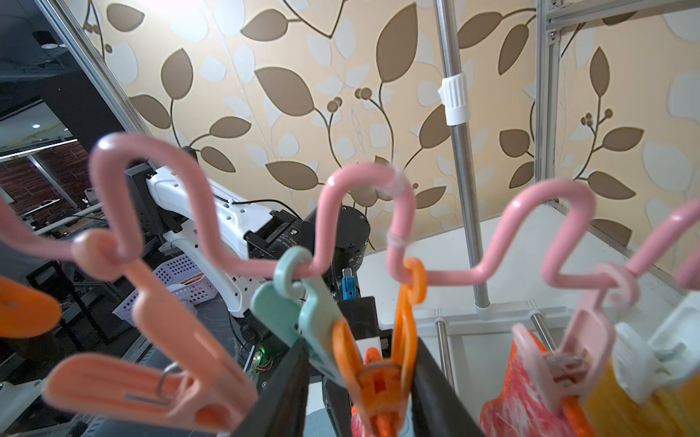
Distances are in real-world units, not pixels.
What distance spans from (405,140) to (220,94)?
0.50 meters

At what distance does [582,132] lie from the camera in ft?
1.79

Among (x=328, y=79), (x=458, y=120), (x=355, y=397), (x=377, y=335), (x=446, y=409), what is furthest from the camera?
(x=328, y=79)

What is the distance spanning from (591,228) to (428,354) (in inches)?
27.80

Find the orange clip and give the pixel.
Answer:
(378, 381)

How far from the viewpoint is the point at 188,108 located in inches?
25.74

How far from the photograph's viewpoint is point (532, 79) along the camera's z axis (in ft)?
1.97

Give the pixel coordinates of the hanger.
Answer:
(401,219)

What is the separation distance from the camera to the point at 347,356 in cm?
8.6

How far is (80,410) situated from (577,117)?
79.8 centimetres

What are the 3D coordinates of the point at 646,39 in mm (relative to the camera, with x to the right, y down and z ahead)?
(458, -257, 385)

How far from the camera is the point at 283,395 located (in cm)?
6.9

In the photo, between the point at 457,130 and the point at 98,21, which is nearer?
the point at 457,130

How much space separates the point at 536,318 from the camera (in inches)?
16.16

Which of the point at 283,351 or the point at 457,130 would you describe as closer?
the point at 457,130

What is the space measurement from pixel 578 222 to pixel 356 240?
0.639ft

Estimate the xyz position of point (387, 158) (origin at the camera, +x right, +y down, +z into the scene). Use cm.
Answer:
(9.0, -14.7, 69.8)

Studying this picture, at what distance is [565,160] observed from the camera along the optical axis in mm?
614

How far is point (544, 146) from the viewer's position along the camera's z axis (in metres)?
0.64
